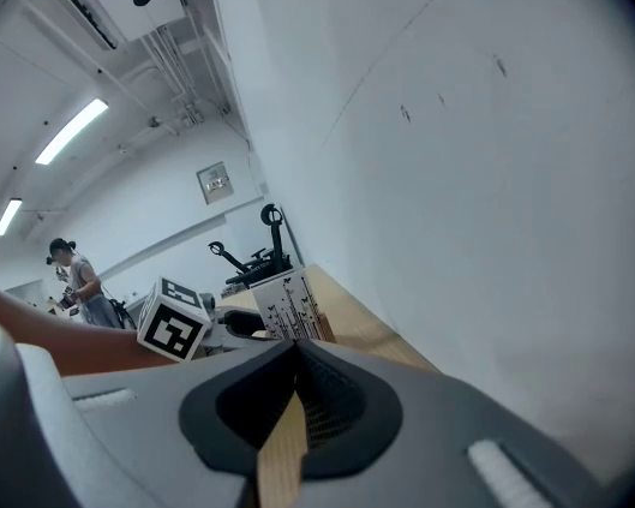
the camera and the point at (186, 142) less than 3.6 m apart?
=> yes
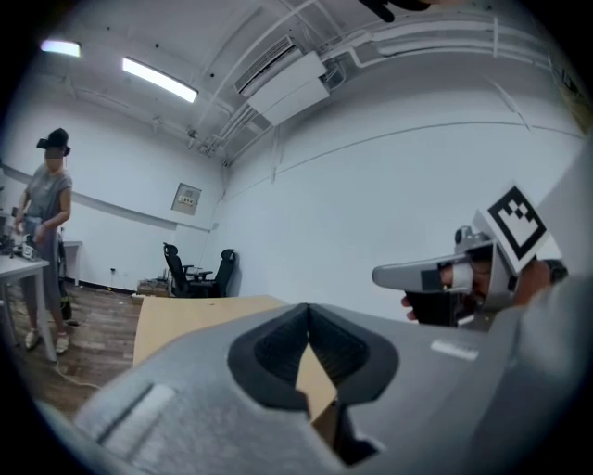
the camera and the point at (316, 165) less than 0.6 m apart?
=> no
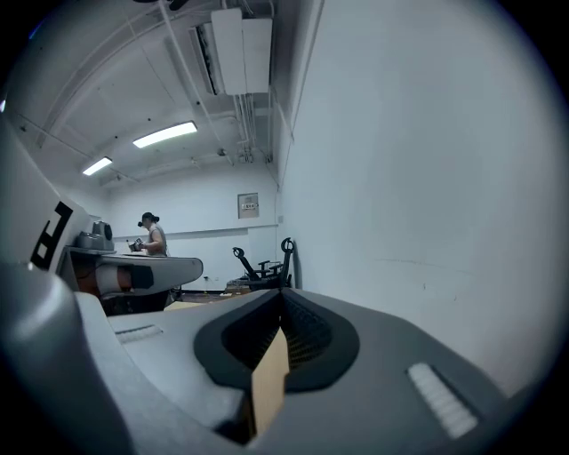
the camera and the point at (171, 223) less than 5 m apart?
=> yes
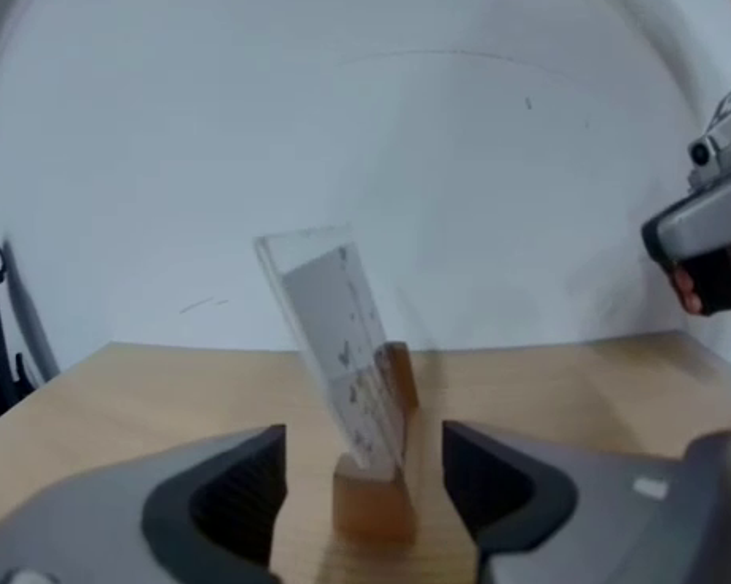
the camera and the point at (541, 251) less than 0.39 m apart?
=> yes
